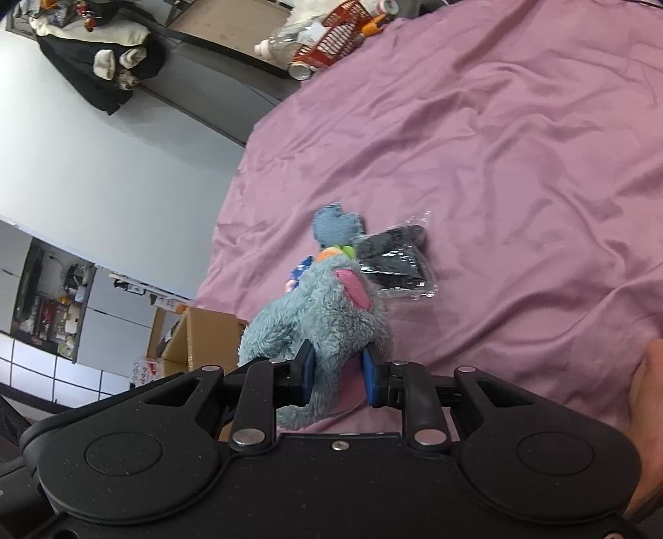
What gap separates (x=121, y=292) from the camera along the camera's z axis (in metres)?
2.05

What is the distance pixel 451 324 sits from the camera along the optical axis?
21.0cm

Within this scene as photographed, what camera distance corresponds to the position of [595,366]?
0.13 metres

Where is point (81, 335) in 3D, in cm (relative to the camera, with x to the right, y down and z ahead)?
(-205.5, 49.5, 177.6)

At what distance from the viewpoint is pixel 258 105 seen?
51.31 inches

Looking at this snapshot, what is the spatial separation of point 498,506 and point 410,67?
44.3 cm

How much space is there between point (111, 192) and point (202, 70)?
2.322ft

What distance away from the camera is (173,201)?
1.37 metres

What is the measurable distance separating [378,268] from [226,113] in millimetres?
1548

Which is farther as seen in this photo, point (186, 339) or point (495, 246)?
point (186, 339)

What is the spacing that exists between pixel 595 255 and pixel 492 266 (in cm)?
7.7

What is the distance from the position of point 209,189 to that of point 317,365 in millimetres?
1630

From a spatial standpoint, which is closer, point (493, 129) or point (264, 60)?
point (493, 129)

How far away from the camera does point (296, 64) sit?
2.263 feet

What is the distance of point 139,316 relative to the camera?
7.070ft

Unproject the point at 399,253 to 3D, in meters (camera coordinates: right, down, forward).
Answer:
(0.045, -0.014, 0.232)

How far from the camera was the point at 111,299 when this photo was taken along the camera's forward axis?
6.494 feet

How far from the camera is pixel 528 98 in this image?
204 millimetres

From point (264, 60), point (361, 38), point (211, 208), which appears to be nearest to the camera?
point (361, 38)

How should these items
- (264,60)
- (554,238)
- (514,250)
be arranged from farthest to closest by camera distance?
(264,60), (514,250), (554,238)

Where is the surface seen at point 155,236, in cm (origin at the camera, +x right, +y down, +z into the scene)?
(-90.6, -17.8, 131.1)

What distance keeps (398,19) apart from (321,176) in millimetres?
393

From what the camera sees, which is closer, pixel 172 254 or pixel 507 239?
pixel 507 239
